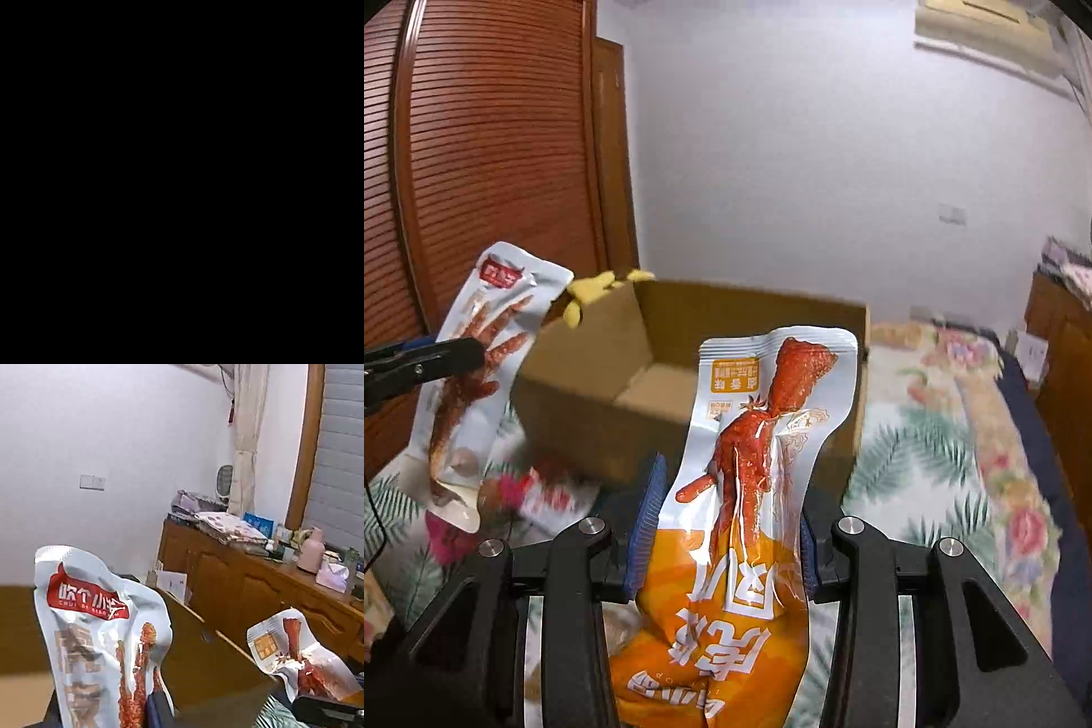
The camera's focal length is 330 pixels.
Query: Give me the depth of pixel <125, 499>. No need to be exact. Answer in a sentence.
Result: It's roughly 2.2 meters from the lens.
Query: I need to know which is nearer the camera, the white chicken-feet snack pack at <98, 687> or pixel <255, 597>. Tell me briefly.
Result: Should be the white chicken-feet snack pack at <98, 687>.
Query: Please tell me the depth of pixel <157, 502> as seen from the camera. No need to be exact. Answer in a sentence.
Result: The camera is 2.3 meters from pixel <157, 502>.
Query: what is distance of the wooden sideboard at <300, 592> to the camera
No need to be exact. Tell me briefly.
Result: About 1.5 meters from the camera.
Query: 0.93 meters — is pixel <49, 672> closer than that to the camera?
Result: Yes.
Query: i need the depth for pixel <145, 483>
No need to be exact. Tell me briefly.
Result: 2.2 meters.
